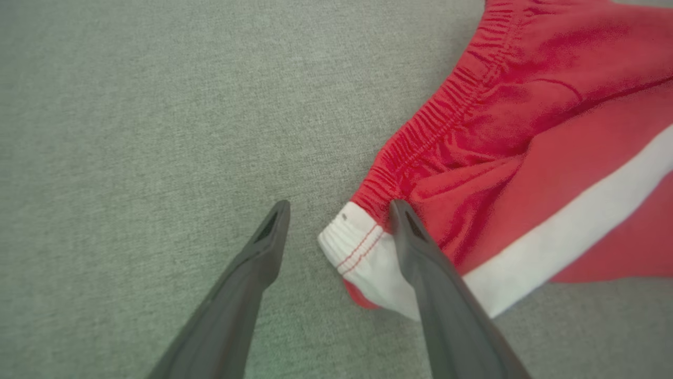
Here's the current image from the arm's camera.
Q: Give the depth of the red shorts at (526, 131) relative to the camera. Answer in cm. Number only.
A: 11.4
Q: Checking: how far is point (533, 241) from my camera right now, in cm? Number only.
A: 9.1
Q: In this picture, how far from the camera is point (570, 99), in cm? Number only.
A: 11.0
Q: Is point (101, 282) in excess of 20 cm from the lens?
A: No.
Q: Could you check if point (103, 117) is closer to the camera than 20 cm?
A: Yes.
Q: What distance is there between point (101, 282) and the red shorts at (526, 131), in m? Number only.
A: 0.200
